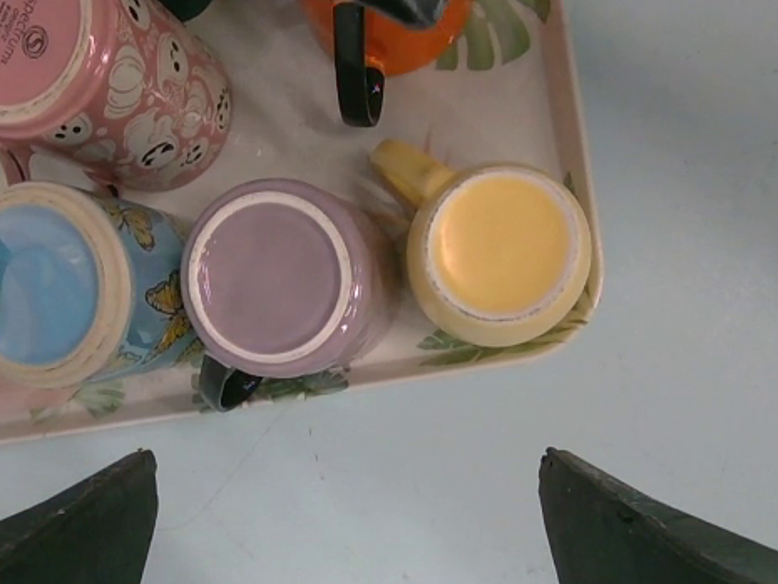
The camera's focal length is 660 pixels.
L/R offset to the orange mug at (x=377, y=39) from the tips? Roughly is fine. right 13 millimeters
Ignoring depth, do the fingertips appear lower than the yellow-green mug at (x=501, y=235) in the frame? yes
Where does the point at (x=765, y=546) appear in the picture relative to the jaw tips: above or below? below
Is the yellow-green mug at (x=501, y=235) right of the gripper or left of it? right
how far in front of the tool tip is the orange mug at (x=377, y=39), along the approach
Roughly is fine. approx. 231 millimeters
